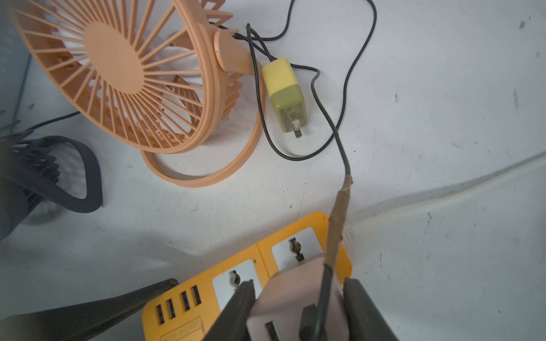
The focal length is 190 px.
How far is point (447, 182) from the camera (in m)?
0.161
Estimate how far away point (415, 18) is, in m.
0.203
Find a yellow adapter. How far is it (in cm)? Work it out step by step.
Position in the image: (285, 93)
Endpoints: (272, 104), (302, 93)
Apparent size = √((302 − 272)² + (104 − 93)²) = 32 px
True size ≈ 2.6 cm
Distance = focal length × true size / apparent size = 190 × 2.6 / 32 = 15.4 cm
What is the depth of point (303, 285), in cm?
9.0
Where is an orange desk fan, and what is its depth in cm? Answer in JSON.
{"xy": [146, 68], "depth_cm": 12.4}
